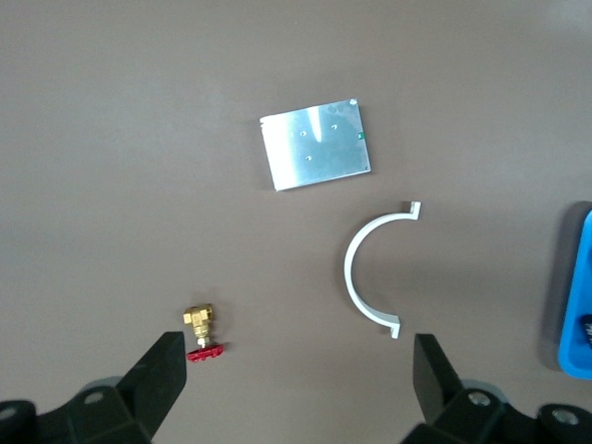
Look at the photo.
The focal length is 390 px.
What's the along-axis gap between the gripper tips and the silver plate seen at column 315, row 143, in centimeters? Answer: 36.3 cm ahead.
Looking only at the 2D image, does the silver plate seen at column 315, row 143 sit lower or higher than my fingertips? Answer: The silver plate seen at column 315, row 143 is higher in the 2D image.
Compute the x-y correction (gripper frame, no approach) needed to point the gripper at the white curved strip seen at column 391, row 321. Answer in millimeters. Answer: Move 107 mm right and 135 mm down.
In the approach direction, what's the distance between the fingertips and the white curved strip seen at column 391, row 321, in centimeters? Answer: About 38.4 cm, forward only.
